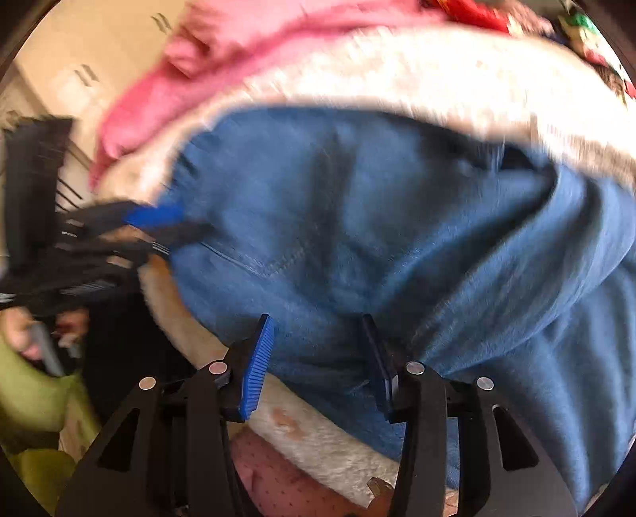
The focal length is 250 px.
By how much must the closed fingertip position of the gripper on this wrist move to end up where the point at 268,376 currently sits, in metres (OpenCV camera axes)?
(-0.030, 0.033, 0.006)

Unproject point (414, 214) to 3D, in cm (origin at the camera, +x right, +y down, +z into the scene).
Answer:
(4.7, -2.2, 10.8)

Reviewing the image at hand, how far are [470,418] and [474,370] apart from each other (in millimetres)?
39

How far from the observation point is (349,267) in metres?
0.117

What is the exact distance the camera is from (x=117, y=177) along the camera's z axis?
0.395m

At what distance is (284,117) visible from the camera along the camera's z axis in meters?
0.171

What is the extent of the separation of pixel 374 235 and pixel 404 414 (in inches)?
3.17

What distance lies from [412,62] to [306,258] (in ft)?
1.083

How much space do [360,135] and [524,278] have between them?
0.125 metres

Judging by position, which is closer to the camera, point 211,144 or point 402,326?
point 402,326

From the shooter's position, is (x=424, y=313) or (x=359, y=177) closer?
(x=424, y=313)

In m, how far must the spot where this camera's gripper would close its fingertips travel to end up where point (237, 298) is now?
0.048

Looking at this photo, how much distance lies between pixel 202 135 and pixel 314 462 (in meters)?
0.259

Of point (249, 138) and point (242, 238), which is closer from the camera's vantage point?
point (242, 238)

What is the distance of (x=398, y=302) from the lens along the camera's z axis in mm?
106

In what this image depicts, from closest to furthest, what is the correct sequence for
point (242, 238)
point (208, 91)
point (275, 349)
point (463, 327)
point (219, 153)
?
point (463, 327) < point (275, 349) < point (242, 238) < point (219, 153) < point (208, 91)

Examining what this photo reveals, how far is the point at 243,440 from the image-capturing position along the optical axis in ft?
0.948

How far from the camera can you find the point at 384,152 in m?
0.128

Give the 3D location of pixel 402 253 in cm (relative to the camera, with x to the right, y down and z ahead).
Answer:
(3.9, -0.4, 10.5)

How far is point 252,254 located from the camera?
0.139m

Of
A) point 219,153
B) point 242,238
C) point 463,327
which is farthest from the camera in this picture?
point 219,153

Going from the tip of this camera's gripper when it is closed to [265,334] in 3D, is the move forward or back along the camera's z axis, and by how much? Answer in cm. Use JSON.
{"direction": "back", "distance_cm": 2.6}

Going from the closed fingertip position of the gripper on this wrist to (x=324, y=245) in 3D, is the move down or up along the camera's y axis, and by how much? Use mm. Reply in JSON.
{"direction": "up", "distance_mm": 45}

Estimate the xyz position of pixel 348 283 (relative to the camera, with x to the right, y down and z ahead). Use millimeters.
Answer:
(16, 11, 117)

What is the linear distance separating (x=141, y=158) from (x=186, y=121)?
0.409 ft

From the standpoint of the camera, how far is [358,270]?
0.380 feet

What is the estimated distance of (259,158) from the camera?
0.158 meters
